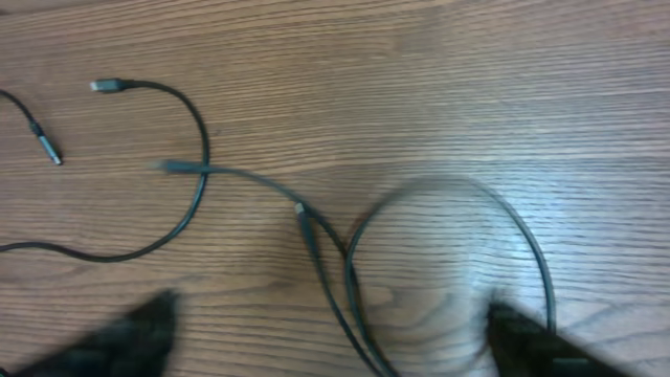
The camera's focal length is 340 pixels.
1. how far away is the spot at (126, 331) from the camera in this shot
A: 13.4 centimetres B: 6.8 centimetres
B
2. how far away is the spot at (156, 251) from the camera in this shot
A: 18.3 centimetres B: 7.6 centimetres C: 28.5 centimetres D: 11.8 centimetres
C
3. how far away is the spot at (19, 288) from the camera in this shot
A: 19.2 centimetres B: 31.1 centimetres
B
